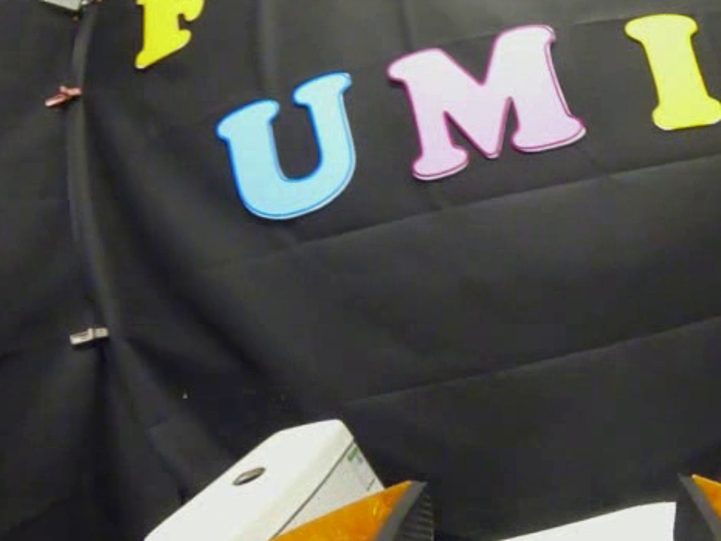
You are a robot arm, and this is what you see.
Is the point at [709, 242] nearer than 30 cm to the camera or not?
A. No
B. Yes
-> A
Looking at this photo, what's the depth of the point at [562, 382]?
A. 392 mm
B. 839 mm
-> B
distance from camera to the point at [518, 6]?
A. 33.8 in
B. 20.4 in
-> A
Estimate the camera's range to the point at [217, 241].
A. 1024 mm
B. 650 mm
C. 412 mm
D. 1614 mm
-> A
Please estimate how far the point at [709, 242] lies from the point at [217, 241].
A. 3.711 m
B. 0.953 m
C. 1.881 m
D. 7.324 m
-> B
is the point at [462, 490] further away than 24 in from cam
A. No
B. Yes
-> B
